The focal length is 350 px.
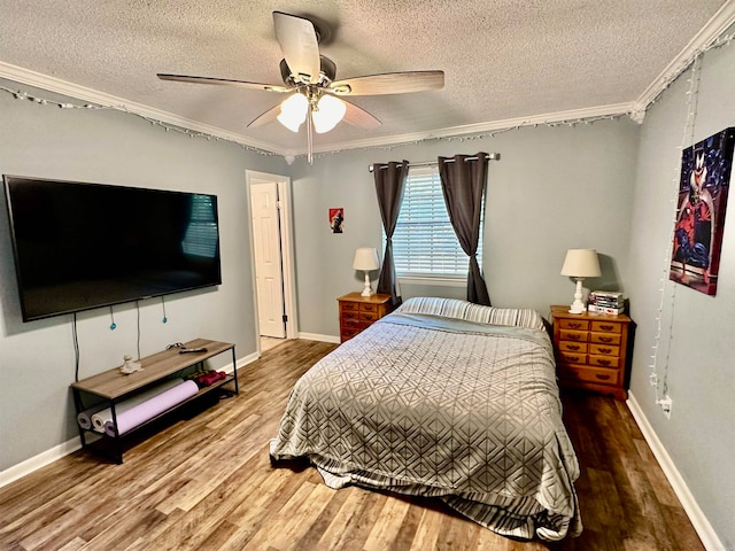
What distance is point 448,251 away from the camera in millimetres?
3824

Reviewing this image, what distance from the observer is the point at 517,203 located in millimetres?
3459

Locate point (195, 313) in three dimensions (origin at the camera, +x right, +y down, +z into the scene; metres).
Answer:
(-1.63, 0.37, 3.32)

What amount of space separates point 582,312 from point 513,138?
5.76ft

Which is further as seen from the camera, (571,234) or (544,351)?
(571,234)

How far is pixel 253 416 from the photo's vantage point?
2.84m

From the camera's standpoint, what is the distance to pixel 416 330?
3.03 metres

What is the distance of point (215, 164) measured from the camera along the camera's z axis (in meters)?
3.46

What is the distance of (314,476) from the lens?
6.93 ft

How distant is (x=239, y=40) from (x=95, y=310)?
2097 millimetres

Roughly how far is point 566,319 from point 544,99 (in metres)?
1.83

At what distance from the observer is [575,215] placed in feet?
10.7

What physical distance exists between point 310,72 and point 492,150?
95.4 inches

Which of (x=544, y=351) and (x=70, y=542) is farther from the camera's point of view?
(x=544, y=351)

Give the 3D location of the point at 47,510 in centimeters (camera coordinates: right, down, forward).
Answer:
(-175, 128, 191)

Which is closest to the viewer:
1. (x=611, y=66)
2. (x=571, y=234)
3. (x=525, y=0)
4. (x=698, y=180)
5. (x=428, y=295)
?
(x=525, y=0)

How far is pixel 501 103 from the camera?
2.87 meters

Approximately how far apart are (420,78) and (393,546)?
222cm

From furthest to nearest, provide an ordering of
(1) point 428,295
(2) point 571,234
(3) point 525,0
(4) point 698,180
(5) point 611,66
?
1. (1) point 428,295
2. (2) point 571,234
3. (5) point 611,66
4. (4) point 698,180
5. (3) point 525,0

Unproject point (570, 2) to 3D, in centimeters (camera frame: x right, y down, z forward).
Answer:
(92, -123, 158)

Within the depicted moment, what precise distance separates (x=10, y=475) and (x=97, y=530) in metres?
0.88

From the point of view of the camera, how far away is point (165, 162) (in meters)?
3.00

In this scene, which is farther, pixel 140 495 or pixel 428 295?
pixel 428 295
